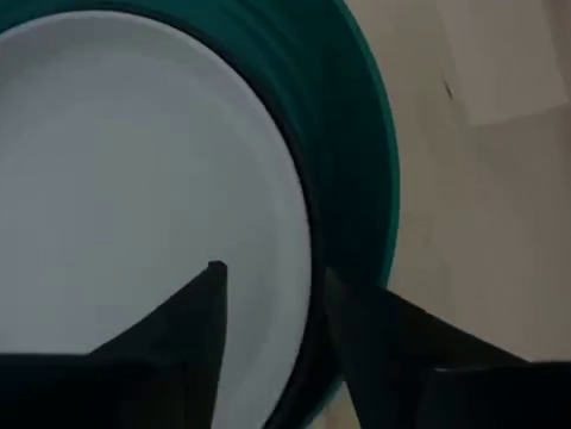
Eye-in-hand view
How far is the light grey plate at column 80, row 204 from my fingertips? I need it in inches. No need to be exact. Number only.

4

